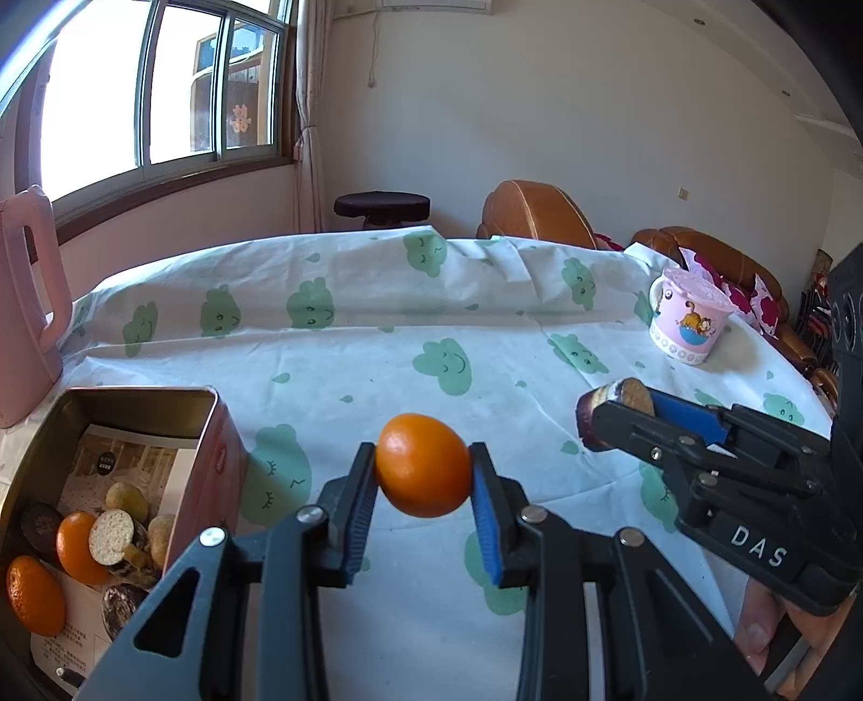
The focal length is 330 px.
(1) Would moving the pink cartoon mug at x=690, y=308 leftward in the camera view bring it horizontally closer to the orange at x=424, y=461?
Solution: yes
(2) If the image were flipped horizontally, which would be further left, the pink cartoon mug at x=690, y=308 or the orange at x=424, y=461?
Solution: the pink cartoon mug
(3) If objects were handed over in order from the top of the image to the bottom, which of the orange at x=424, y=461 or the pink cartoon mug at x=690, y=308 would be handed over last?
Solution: the orange
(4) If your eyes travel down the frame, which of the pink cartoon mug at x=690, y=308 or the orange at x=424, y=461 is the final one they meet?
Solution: the orange
